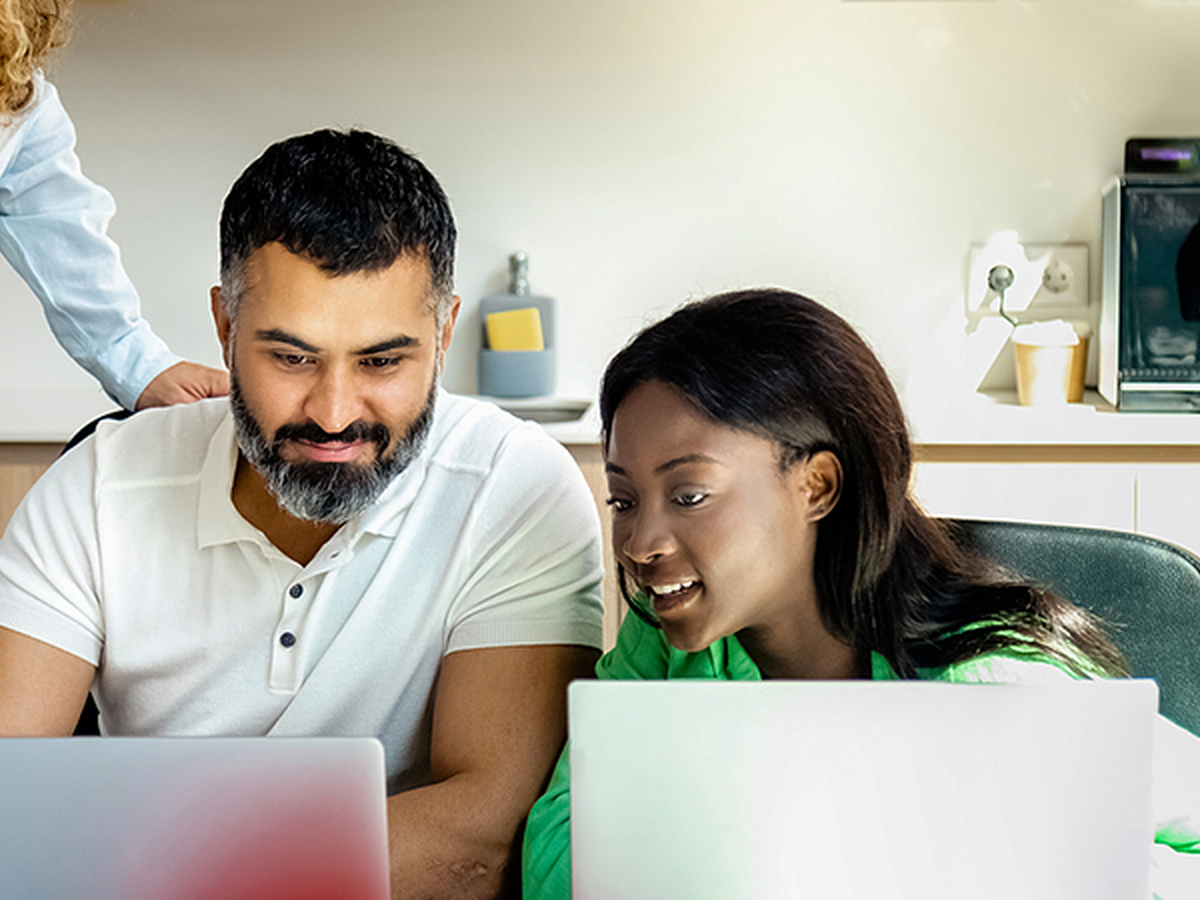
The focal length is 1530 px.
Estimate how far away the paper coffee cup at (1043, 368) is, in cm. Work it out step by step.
Edges: (1048, 320), (1048, 406)
Actual size ≈ 13.3 cm
Size in the image = 406 - 320 = 86 px
Distance = focal length * actual size / size in the image = 1530 * 13.3 / 86 = 236.6 cm
